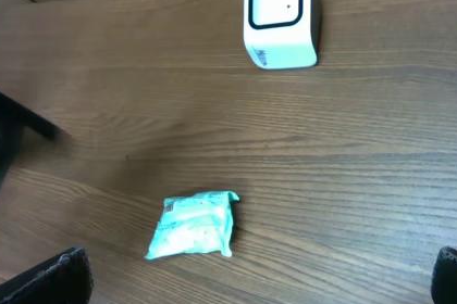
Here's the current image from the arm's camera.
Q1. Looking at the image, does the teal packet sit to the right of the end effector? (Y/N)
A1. N

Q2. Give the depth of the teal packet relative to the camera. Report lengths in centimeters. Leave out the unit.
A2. 42.2

